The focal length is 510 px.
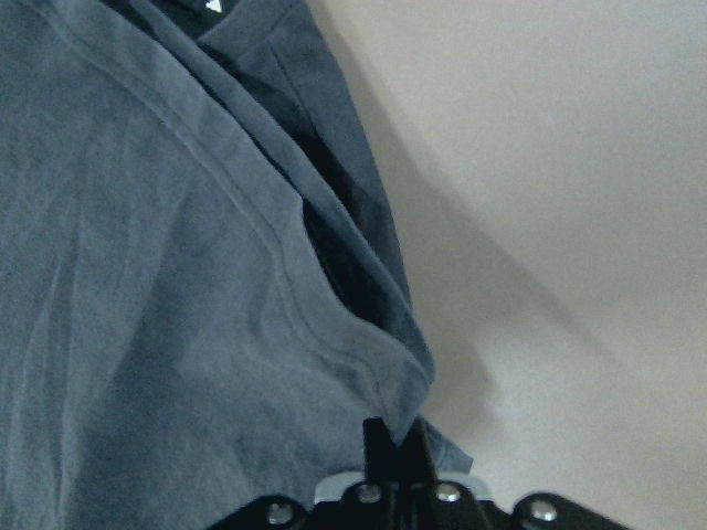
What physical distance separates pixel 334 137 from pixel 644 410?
0.138m

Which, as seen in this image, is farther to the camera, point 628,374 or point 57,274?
point 57,274

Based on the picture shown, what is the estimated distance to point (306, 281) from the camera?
0.578 ft

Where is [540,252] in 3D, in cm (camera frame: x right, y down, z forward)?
(6.3, -0.4, 17.3)

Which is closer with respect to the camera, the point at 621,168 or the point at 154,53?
the point at 621,168

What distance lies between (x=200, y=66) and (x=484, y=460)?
0.573 feet

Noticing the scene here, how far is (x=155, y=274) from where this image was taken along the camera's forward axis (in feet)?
0.644

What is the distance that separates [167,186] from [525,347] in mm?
144

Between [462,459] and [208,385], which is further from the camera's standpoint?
[208,385]

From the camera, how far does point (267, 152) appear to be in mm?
182

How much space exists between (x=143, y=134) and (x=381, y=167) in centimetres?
9.5

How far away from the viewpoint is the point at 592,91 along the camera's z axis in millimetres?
168

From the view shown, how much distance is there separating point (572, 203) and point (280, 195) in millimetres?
100

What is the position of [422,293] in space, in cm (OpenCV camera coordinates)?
(2.4, 1.1, 18.2)

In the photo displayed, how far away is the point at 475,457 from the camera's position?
179 mm

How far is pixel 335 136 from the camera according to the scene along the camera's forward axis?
0.179m

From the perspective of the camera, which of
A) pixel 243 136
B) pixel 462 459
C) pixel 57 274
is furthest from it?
pixel 57 274

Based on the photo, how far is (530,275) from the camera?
0.174m

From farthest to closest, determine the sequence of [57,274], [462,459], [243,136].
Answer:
[57,274]
[243,136]
[462,459]

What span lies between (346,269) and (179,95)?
0.302ft

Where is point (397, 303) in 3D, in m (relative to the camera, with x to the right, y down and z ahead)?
(0.014, 0.013, 0.171)

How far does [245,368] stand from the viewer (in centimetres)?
18.5

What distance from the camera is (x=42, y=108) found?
0.679ft
